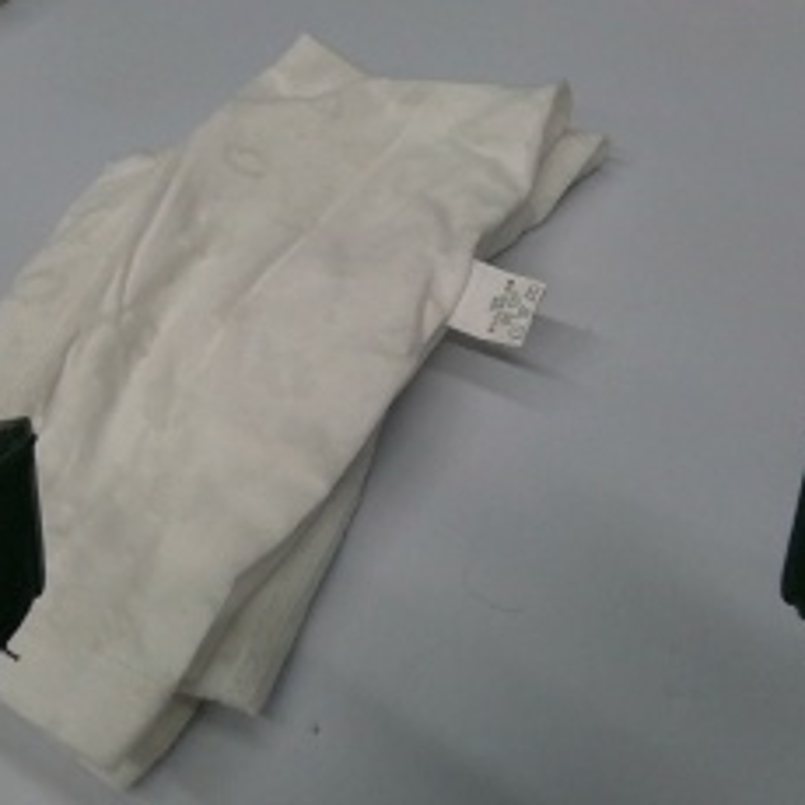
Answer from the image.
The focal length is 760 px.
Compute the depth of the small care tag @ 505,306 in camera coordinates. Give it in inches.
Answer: approx. 8.3 in
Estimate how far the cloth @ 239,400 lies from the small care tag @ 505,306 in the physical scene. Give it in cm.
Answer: approx. 7.7 cm
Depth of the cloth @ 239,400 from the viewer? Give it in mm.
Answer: approx. 207 mm
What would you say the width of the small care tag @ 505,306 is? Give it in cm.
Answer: approx. 2.0 cm
